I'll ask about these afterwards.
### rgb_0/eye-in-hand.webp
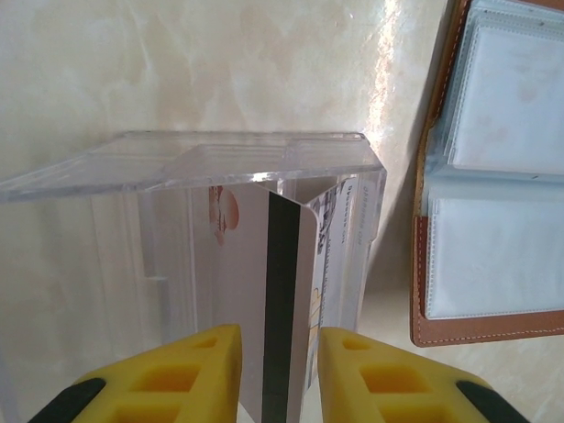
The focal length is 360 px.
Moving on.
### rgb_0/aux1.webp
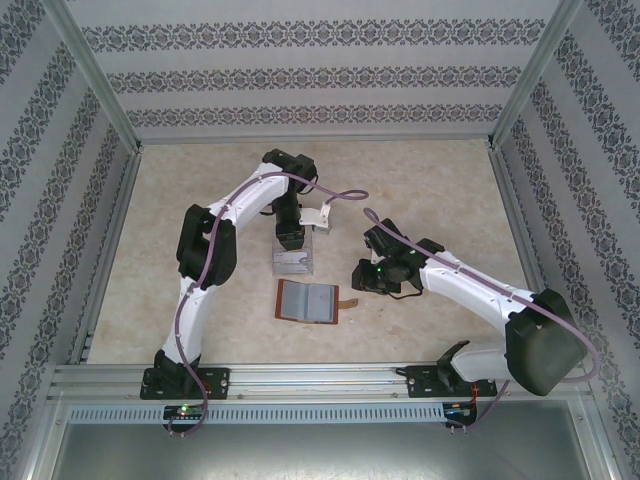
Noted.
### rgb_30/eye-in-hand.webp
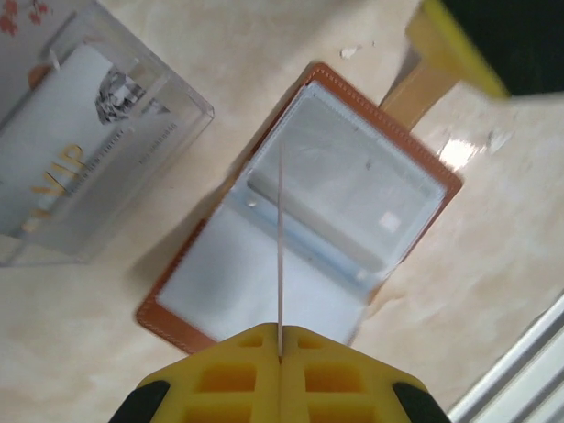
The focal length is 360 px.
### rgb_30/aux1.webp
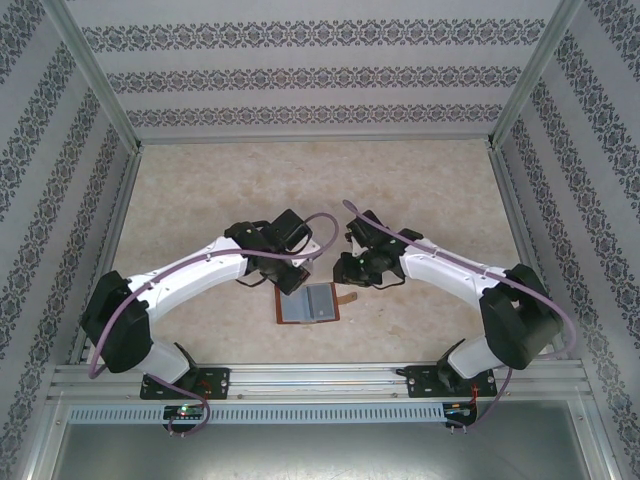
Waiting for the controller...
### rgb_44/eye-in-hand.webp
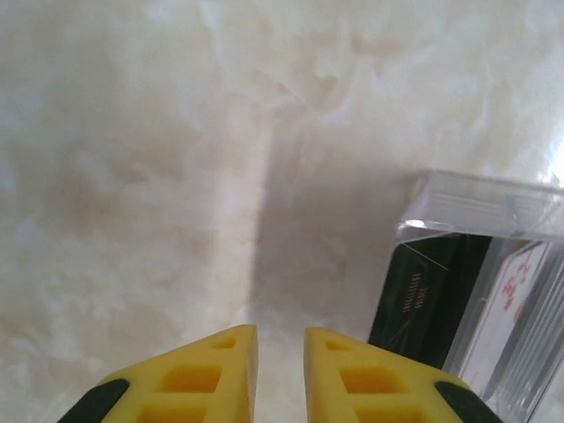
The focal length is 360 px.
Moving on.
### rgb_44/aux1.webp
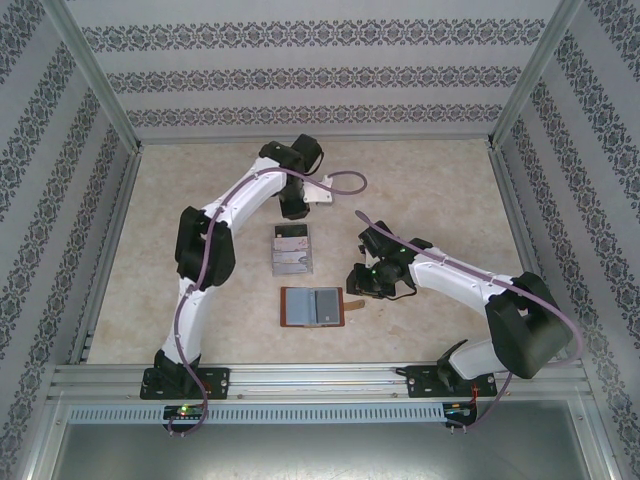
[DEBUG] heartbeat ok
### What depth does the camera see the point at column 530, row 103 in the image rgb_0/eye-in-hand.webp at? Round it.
15 cm

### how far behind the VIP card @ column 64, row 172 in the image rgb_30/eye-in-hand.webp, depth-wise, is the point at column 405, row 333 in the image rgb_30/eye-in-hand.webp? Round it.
6 cm

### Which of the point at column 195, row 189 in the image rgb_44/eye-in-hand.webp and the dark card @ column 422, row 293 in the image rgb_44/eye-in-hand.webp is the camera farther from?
The point at column 195, row 189 in the image rgb_44/eye-in-hand.webp

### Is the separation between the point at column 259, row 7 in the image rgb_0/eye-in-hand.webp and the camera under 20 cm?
Yep

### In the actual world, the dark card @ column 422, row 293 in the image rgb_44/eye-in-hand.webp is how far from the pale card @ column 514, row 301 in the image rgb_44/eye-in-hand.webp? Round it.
4 cm

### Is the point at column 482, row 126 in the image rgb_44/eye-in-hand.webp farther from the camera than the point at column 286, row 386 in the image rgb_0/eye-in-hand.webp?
Yep

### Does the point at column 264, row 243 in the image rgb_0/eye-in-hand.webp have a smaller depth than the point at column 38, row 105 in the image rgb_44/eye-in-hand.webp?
Yep

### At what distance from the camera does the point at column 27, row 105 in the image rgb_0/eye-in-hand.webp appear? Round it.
11 cm

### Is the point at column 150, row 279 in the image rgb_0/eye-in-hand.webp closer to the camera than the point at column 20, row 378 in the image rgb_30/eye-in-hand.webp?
Yep

